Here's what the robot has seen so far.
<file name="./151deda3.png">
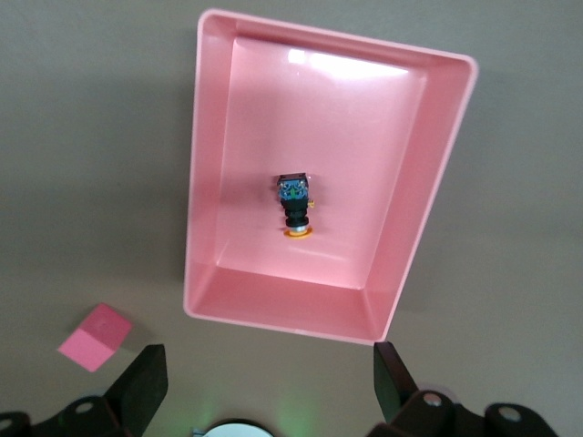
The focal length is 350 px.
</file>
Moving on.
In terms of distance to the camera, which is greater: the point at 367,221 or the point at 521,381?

The point at 521,381

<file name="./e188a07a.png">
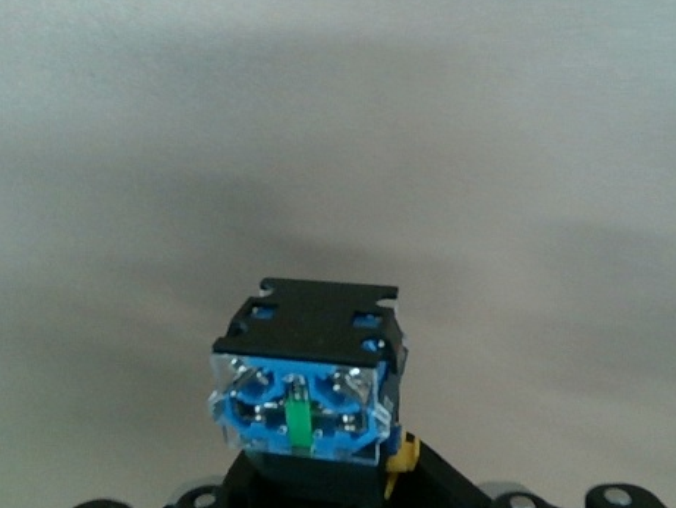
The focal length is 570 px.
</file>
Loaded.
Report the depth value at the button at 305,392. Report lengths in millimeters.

104mm

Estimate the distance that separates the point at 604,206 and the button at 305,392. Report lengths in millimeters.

181mm

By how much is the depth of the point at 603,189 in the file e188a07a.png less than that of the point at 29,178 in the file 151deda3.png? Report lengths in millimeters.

228mm

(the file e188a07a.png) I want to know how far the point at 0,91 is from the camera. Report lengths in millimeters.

289mm

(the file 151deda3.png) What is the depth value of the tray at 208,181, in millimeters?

400mm

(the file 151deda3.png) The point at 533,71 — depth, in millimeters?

385mm

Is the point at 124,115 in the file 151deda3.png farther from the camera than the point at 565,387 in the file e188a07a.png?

Yes

